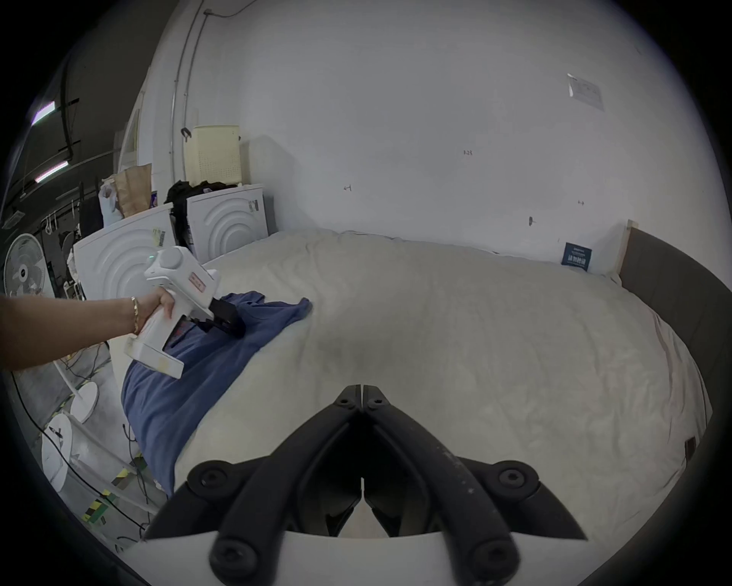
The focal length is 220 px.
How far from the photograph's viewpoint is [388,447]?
0.211 feet

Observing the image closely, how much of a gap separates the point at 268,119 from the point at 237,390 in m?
1.691

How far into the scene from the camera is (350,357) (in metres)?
0.349

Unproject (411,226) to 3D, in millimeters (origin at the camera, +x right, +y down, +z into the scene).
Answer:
(235, -354, 1081)

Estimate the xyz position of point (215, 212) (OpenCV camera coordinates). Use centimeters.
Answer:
(-83.6, -45.2, 96.0)

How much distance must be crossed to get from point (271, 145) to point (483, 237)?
1479 millimetres

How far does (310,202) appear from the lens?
1.273m

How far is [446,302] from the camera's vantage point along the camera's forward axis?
0.498 m

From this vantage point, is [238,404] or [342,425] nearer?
[342,425]

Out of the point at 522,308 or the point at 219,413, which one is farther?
the point at 522,308

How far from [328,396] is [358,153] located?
1167 millimetres

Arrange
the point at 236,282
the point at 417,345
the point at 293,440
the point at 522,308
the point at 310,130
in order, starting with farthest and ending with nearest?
the point at 310,130
the point at 236,282
the point at 522,308
the point at 417,345
the point at 293,440

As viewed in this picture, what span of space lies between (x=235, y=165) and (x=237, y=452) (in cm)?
167.2

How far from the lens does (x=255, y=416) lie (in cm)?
24.5

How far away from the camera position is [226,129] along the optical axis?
3.254ft

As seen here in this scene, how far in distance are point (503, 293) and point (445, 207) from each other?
61.0cm

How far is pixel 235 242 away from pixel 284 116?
0.904 metres

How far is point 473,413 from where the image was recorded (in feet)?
0.796

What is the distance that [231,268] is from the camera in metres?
0.728

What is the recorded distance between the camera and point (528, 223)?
2.653 ft

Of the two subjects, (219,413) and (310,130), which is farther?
(310,130)

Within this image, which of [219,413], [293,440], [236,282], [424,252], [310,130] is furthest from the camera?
[310,130]

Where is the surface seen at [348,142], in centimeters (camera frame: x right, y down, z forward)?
(-9.8, -83.1, 100.5)
